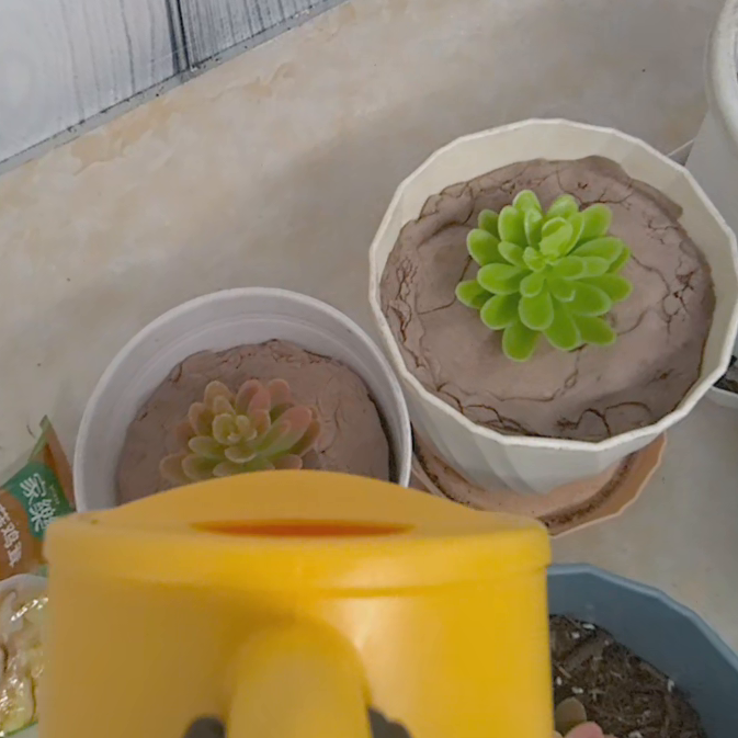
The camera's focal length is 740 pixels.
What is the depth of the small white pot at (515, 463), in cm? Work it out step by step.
True size ≈ 13.7 cm
Opposite edges: (448, 143), (651, 440)
Size in the image = √((651 − 448)² + (440 − 143)²) = 360 px
Depth = focal length × true size ÷ size in the image = 740 × 13.7 ÷ 360 = 28.2 cm
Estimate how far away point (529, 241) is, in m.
0.285
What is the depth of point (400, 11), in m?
0.514
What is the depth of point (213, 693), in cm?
7.9
